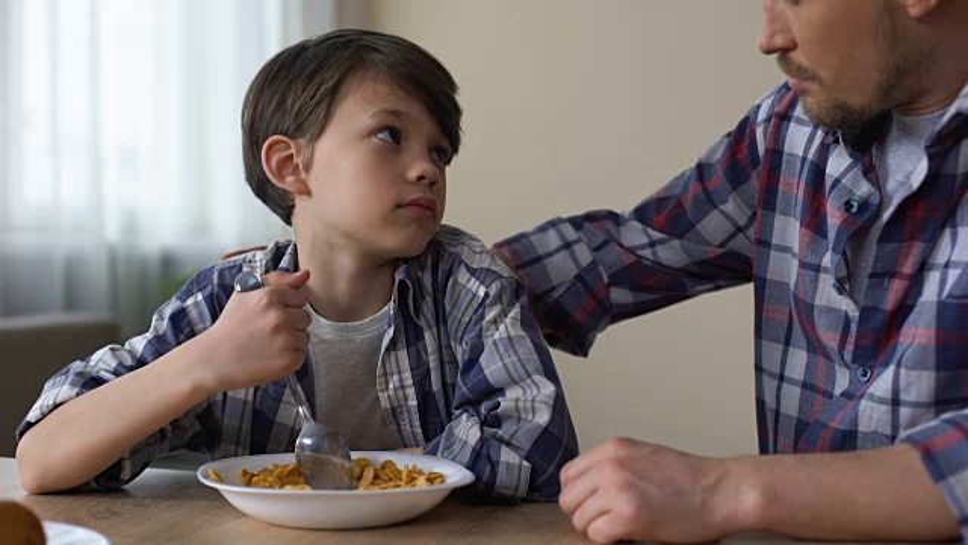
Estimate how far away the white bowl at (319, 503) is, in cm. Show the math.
Endpoints: (202, 484), (474, 477)
True span ≈ 22.8 cm
Apparent span = sqrt((474 - 202)^2 + (484 - 477)^2) = 272 px
Focal length ≈ 1320 px
Depth = focal length * true span / apparent span = 1320 * 22.8 / 272 = 110.6 cm
